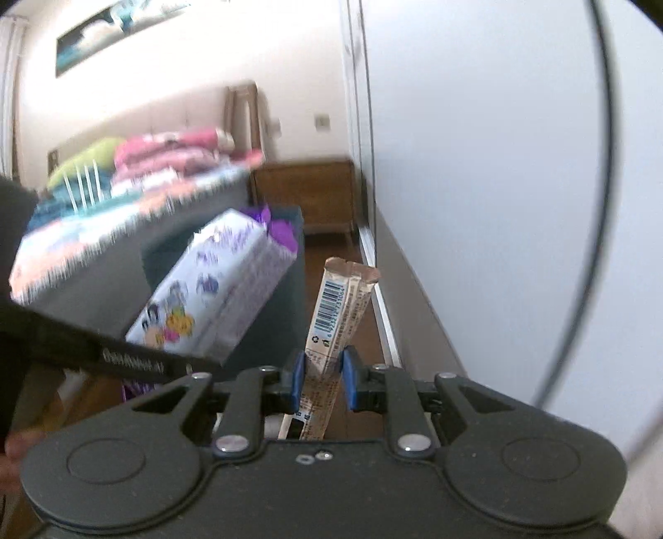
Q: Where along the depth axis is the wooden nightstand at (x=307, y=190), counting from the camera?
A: 1320 millimetres.
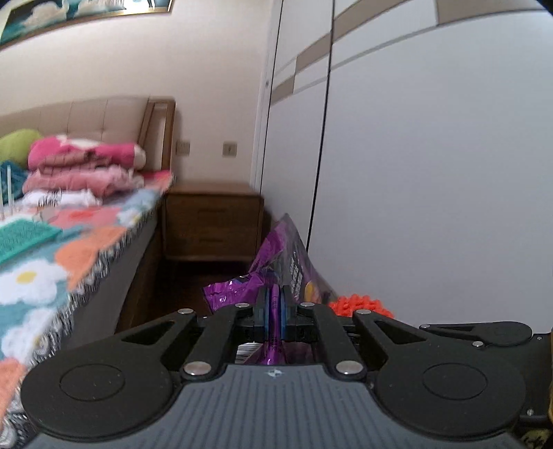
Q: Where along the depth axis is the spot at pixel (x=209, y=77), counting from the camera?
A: 1231 millimetres.
